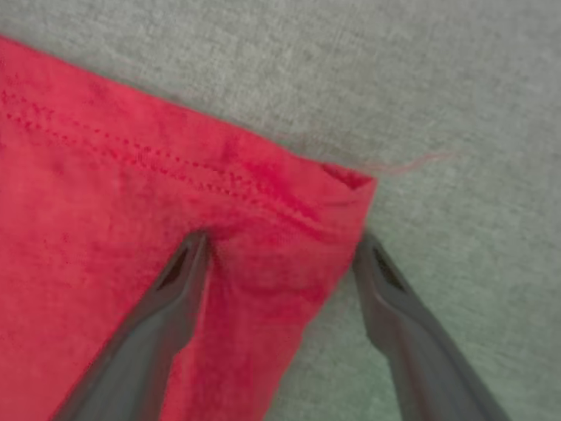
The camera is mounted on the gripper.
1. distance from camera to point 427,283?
10.7 centimeters.
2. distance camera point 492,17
10.1 centimeters.
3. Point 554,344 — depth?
11.0 centimeters.
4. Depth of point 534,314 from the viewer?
10.9 centimeters.
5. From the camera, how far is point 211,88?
10.0 centimeters.
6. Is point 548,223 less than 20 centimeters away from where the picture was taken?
Yes.
